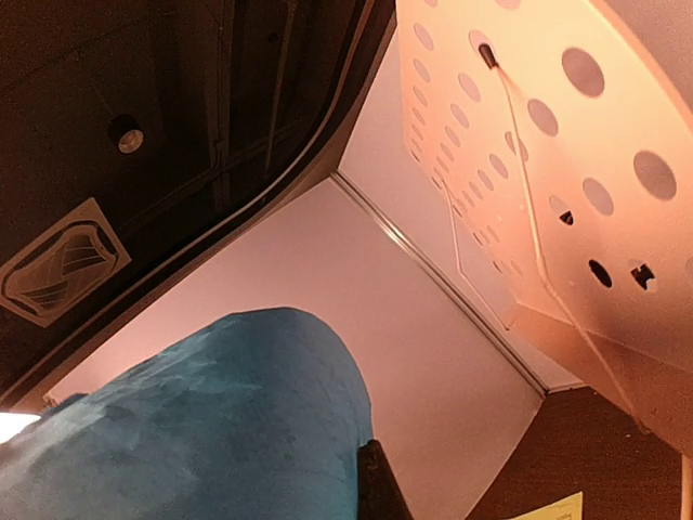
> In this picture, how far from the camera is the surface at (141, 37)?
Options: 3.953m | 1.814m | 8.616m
1.814m
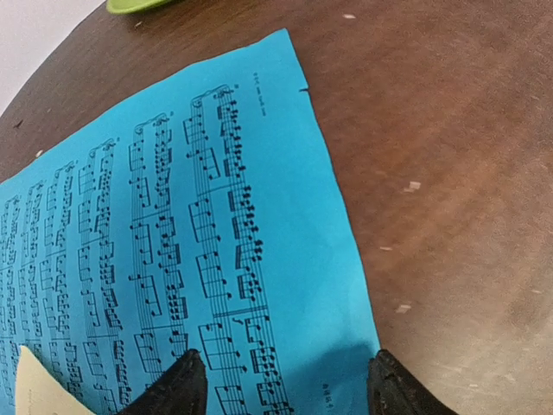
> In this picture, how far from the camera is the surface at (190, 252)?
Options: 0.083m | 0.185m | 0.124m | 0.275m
0.124m
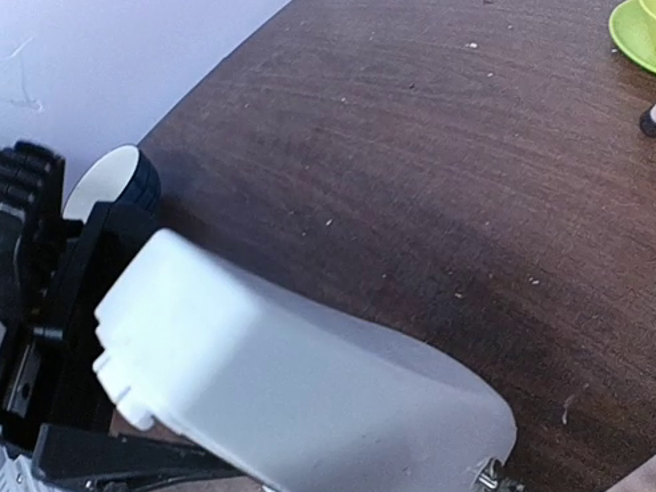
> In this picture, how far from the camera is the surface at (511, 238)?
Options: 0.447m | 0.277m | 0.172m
0.277m
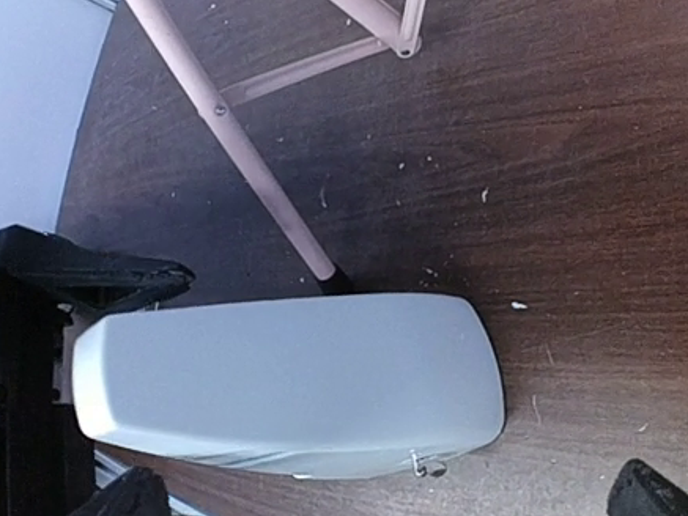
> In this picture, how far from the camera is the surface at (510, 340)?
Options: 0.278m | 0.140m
0.278m
